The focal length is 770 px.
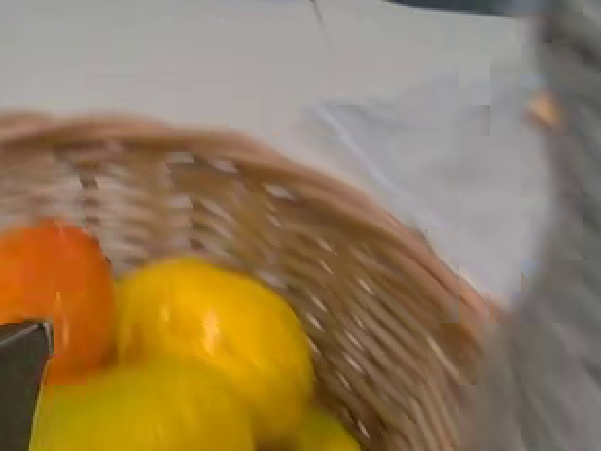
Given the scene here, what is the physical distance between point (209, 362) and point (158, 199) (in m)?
0.068

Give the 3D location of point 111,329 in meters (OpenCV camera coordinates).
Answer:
(-0.047, 0.026, 0.189)

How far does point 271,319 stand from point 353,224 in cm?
4.0

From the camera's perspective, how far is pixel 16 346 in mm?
89

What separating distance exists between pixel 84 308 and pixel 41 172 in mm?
60

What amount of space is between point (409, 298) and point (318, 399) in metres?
0.043

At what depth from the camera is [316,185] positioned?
0.226 m

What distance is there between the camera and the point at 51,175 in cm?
22.3

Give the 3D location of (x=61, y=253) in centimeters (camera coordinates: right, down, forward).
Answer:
(-5.8, 0.7, 18.3)

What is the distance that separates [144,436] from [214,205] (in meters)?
0.102

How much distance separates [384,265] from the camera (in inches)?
8.87

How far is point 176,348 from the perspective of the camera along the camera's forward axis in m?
0.192

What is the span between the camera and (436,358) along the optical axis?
217mm

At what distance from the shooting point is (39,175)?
222 mm

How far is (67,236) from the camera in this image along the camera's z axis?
0.619 ft

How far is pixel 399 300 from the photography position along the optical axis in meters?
0.225

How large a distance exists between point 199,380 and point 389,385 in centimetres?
7.5

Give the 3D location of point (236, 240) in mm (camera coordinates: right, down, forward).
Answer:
(-20, 5, 241)
